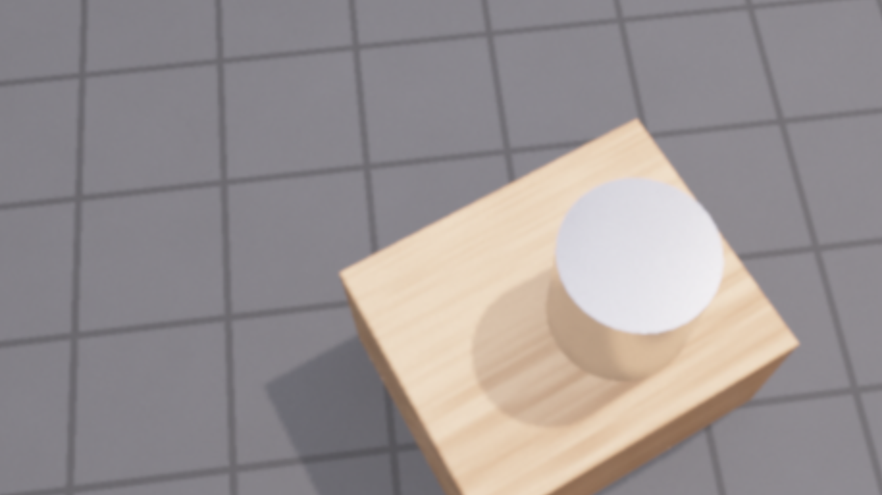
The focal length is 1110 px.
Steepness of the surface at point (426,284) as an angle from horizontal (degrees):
0 degrees
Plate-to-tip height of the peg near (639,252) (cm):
3.3 centimeters
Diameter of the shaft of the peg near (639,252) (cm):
3.2 centimeters
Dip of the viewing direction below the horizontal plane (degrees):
67 degrees
